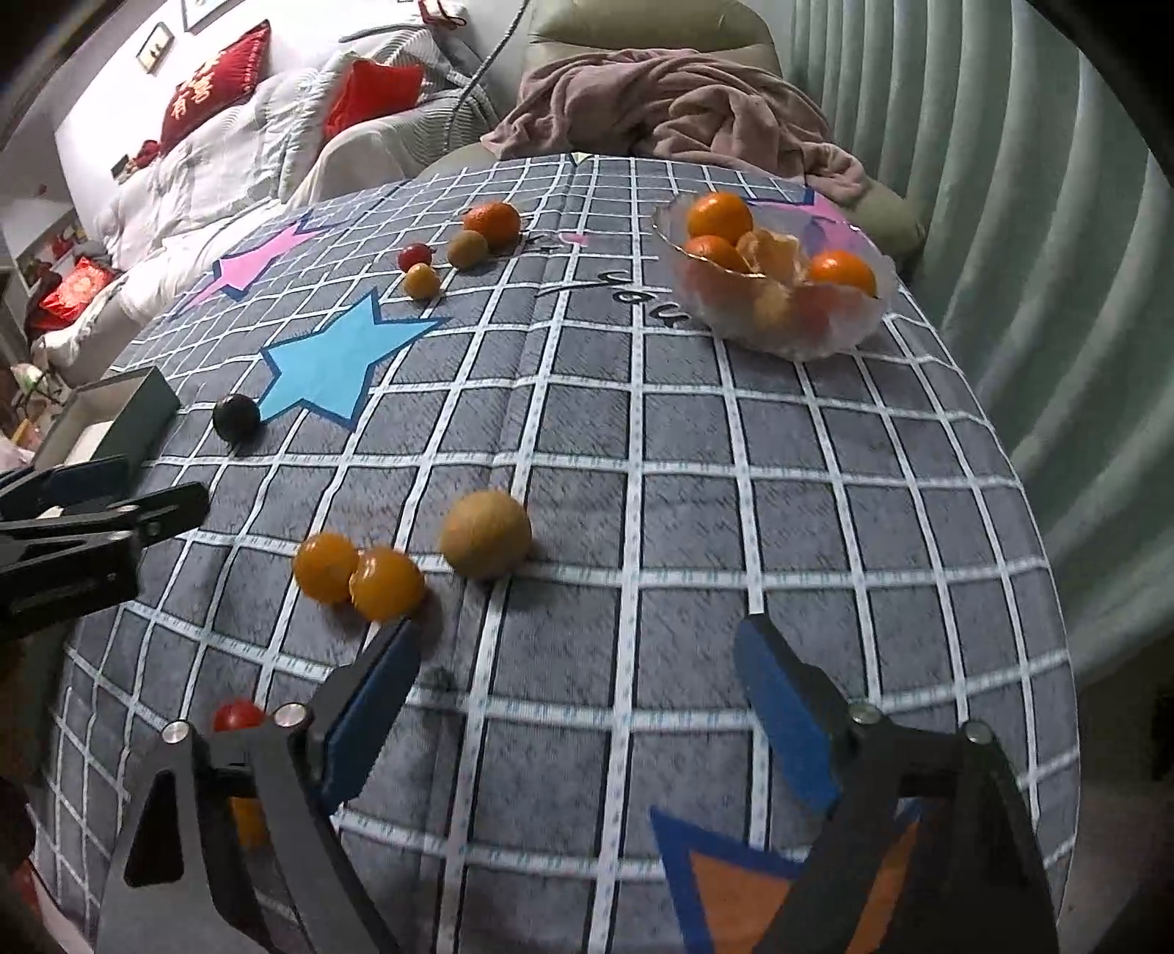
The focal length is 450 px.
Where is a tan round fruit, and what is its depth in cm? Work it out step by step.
Location: (486, 534)
Endpoints: (450, 563), (521, 506)
Size in the image = sqrt((521 - 450)^2 + (563 - 506)^2) = 91 px
True size ≈ 2.7 cm
Depth = focal length * true size / size in the image = 450 * 2.7 / 91 = 13.4 cm
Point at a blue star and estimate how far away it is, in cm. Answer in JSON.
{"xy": [323, 372], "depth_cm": 20.6}
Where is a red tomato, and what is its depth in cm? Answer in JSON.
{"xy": [234, 717], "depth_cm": 9.4}
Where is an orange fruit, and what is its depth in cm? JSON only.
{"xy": [719, 213], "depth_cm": 18.9}
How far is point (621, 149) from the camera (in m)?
0.67
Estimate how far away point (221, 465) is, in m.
0.17
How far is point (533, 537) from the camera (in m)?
0.14
